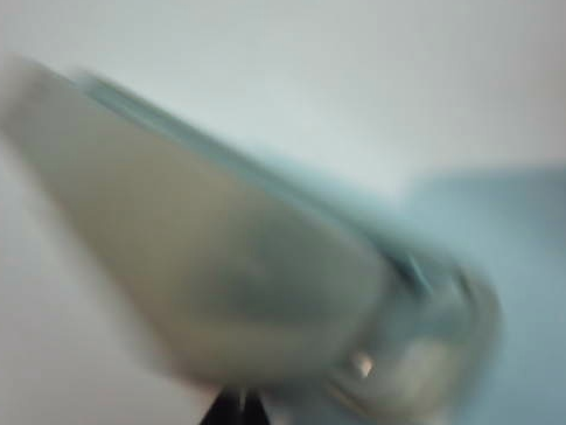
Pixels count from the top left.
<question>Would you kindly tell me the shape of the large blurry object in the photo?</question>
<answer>It looks long and slanted, with a broad, flat side and a rounded end at the lower right.</answer>
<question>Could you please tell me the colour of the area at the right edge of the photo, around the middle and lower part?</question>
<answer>It is a soft, pale blue.</answer>
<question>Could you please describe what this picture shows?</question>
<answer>It is a very blurry close-up of a greyish-green object with a teal edge and a small shiny spot, set against a pale background with a light blue area on the right.</answer>
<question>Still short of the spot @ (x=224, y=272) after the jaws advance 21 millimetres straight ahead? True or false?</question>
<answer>true</answer>
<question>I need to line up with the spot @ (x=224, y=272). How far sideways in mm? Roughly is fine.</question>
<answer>10 millimetres to the left to line up with the spot @ (x=224, y=272).</answer>
